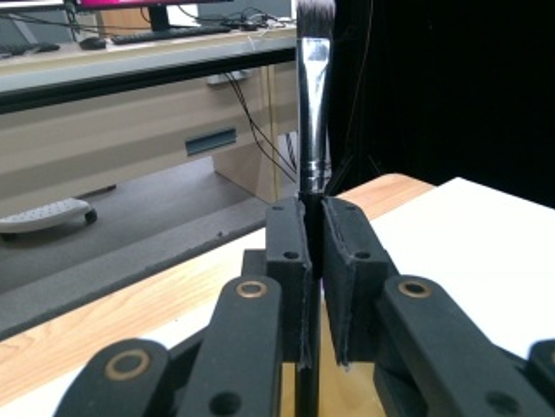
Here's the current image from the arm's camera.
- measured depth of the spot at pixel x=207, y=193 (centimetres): 194
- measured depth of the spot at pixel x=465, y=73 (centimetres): 114
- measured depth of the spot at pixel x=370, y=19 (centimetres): 118
